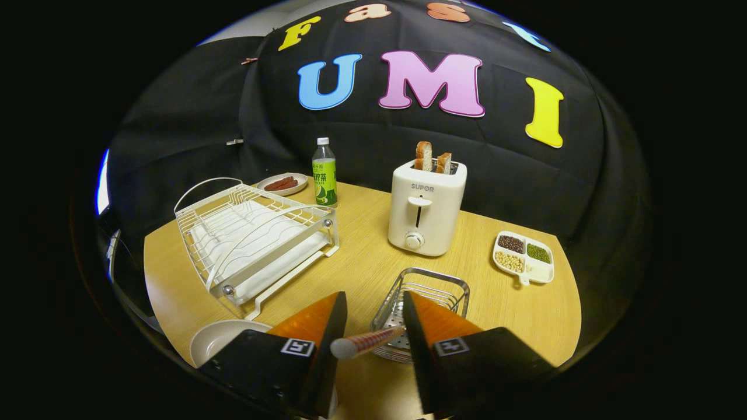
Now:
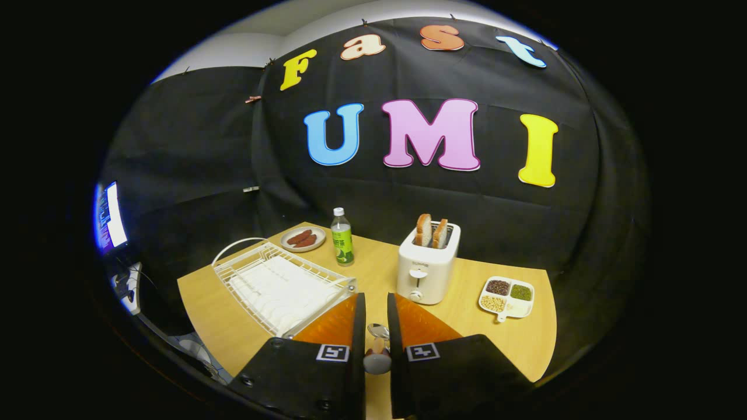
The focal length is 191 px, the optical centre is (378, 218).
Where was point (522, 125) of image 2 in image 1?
[527, 86]
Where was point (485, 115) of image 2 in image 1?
[489, 71]
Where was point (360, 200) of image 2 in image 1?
[350, 146]
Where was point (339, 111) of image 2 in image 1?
[336, 60]
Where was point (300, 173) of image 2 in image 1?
[288, 122]
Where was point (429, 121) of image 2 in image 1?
[431, 69]
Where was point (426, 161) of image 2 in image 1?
[426, 103]
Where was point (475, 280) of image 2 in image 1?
[484, 234]
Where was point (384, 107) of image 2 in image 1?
[383, 56]
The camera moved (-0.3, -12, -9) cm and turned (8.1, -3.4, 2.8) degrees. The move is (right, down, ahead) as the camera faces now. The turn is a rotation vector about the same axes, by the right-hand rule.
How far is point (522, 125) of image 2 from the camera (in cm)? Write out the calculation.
In image 1: (527, 86)
Lens distortion: too large to triangulate
Depth ≈ 43.6 cm
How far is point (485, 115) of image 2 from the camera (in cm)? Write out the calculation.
In image 1: (489, 71)
Lens distortion: too large to triangulate
Depth ≈ 47.8 cm
